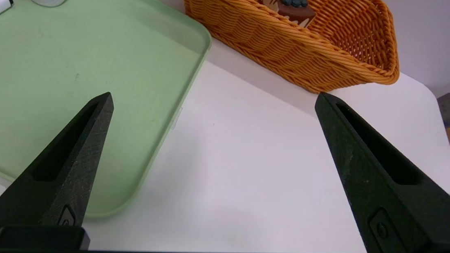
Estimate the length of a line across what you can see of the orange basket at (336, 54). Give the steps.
Real size ~ 25.1 cm
Opposite edges: (207, 27), (393, 27)
Size in the image = 393 - 207 = 186 px
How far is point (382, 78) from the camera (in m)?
0.282
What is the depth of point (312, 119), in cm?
34.3
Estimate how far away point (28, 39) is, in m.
0.272
